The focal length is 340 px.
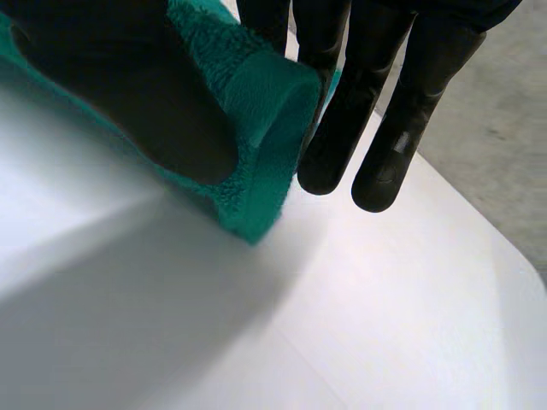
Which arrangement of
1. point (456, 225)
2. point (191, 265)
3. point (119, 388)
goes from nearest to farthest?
point (119, 388)
point (191, 265)
point (456, 225)

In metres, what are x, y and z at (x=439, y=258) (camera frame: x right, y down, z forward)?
(0.183, 0.061, 0.362)

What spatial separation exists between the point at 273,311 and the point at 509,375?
0.256 m

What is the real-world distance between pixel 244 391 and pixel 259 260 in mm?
75

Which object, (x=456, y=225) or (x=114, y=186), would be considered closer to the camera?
(x=114, y=186)

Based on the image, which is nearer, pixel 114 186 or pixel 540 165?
pixel 114 186

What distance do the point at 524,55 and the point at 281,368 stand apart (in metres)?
0.600

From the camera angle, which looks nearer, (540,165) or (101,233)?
(101,233)

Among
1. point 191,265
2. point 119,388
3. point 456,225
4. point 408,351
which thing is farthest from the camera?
point 456,225

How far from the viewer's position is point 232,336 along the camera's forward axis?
0.164m

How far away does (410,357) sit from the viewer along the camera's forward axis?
0.229 meters

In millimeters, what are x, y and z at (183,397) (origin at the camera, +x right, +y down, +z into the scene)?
(-35, 78, 134)

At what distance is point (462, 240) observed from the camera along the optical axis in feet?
1.474

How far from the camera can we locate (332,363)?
18.7 centimetres

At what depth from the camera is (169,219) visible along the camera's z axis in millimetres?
189

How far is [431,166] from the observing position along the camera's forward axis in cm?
62.5

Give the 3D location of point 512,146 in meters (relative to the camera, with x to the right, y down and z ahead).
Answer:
(0.405, -0.093, 0.558)

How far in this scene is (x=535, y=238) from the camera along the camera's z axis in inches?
23.12

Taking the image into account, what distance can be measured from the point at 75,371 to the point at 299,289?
0.126 metres

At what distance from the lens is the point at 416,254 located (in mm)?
333

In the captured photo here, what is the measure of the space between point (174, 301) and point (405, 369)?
0.159 meters

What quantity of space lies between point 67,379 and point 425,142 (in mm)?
643

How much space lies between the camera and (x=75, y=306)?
0.134 m
